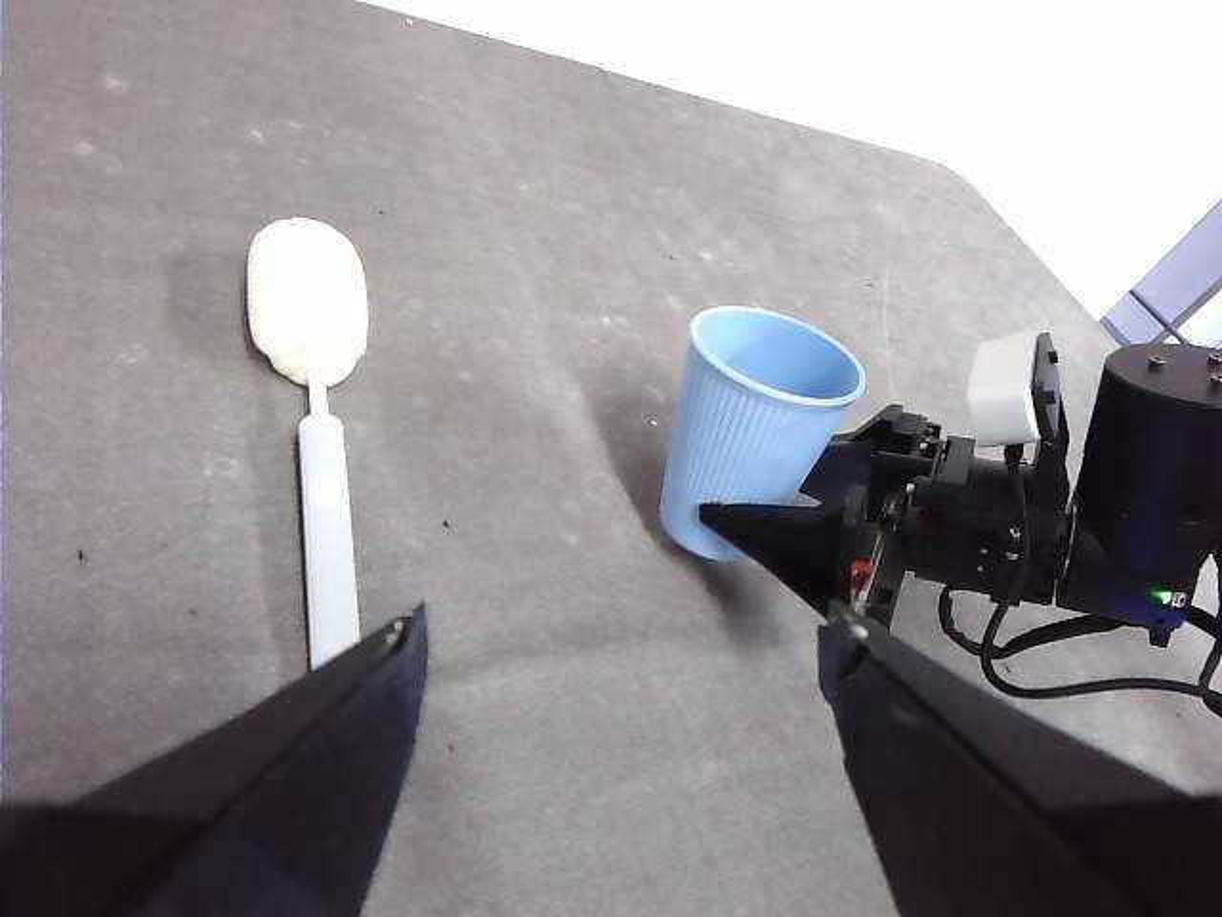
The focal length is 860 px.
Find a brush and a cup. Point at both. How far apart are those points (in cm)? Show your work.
Brush: pixel (316, 440), depth ≈ 38.1 cm
Cup: pixel (755, 430), depth ≈ 38.3 cm
Offset in the image plane ≈ 19.3 cm
Depth offset = 38.3 - 38.1 = 0.2 cm
Straight-line distance = √(offset in the image plane² + depth offset²) = √(19.3² + 0.2²) = 19.3 cm
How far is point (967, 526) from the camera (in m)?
0.37
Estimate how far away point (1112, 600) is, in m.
0.35
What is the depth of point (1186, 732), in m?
0.56
